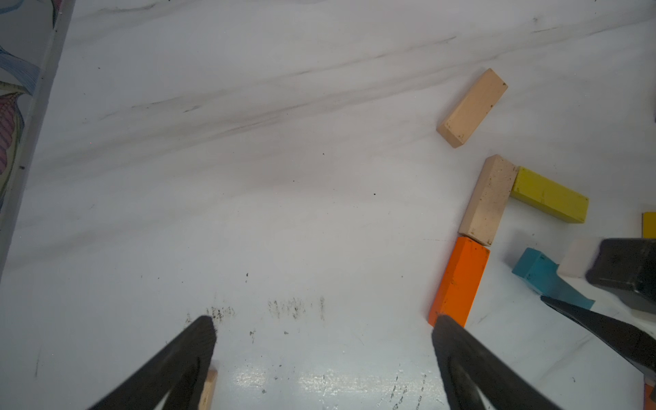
200 mm forward along the gripper axis — would that still leave it short of the orange block near x=463, y=274? Return a boolean.
false

distance left right from fingers to the orange block near x=463, y=274? Give it in millimetres. Tell me briefly.
Estimate: 134 mm right.

Do you know how far the fingertips are from the beige block near x=488, y=201? Give it in millimetres. Answer in a sentence.
I estimate 222 mm.

Please estimate how far the yellow bar near x=536, y=190 lies ahead of the gripper tips along its pointing axis. Give it in millimetres. Tell me briefly.
The yellow bar near x=536, y=190: 159 mm.

State the lateral offset of the yellow bar near x=536, y=190 with respect to the gripper tips. Give it in millimetres. Answer in a sentence.
I'd say 225 mm right.

